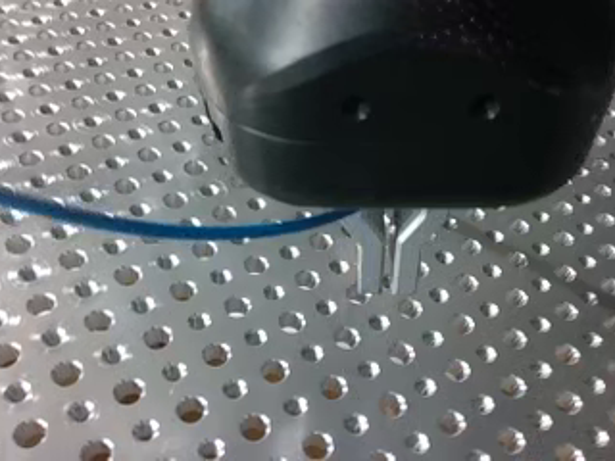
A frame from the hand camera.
camera range to pixel (112, 350) (centimetres)	19.2
camera-to-pixel (352, 398) distance (centimetres)	19.0
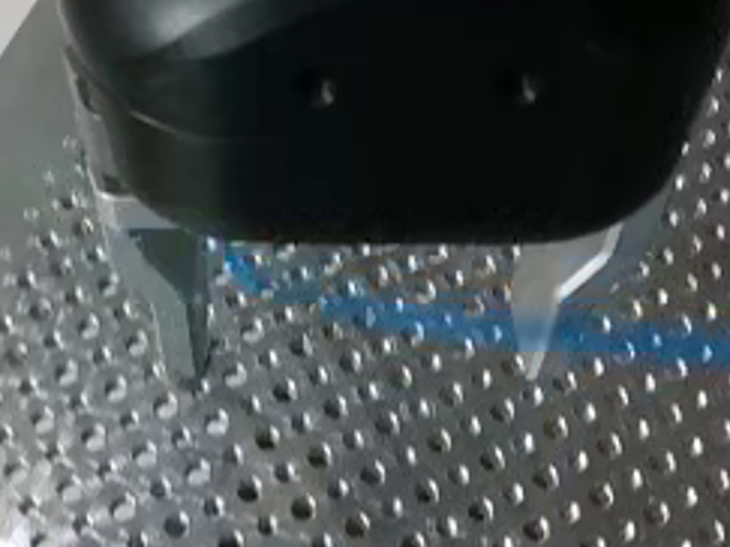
camera range to pixel (635, 380) (centimetres)	36.4
camera-to-pixel (533, 512) distance (centimetres)	33.3
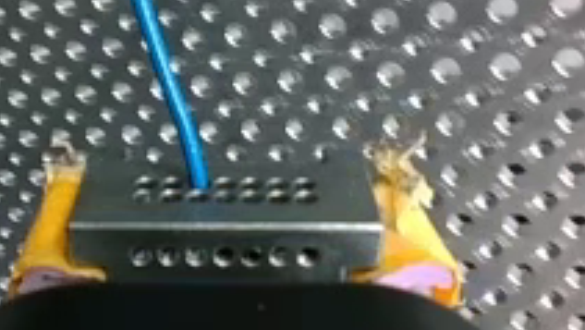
camera range to the grey connector at (220, 239) (centimetres)	11.0
camera-to-pixel (259, 101) distance (centimetres)	33.6
